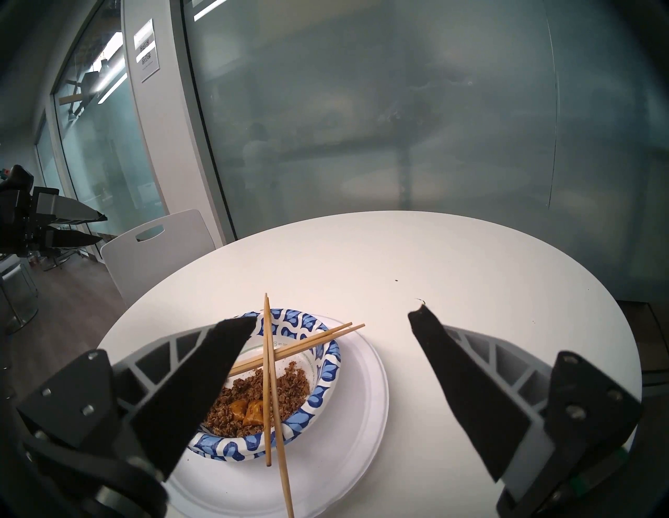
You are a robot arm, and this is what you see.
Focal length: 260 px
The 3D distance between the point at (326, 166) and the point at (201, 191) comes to 71 centimetres.
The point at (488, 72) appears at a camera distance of 59 centimetres.
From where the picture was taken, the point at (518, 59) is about 53 centimetres away.
